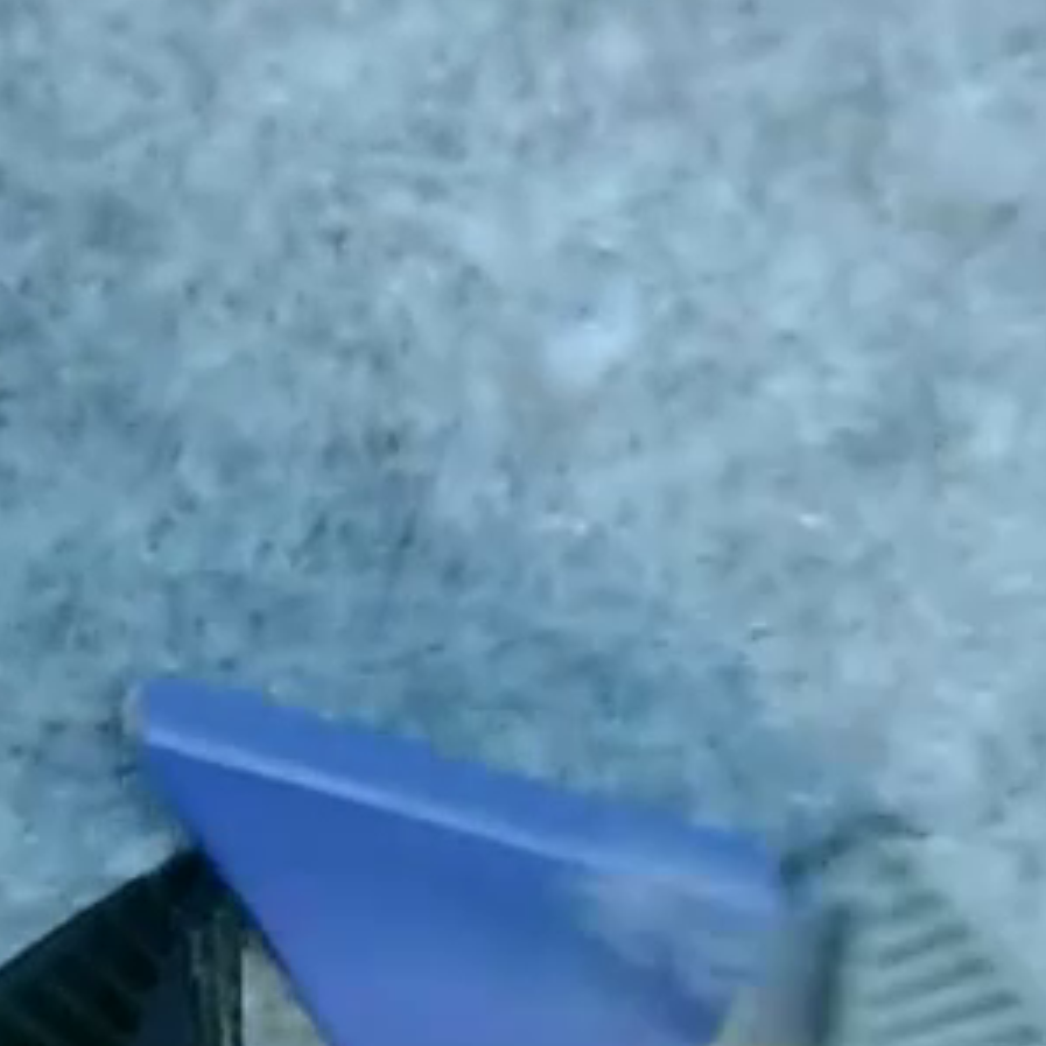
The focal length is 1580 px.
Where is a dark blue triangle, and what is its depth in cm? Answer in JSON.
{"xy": [477, 981], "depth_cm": 11.4}
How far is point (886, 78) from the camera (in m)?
0.094
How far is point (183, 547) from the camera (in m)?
0.107
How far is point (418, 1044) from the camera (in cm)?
11.6
